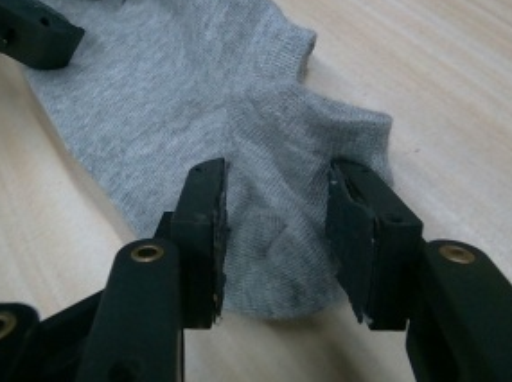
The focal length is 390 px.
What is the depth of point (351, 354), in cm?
10.2
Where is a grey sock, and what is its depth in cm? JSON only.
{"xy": [176, 92], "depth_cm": 13.3}
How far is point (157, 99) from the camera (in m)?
0.133
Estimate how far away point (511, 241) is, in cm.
10.8
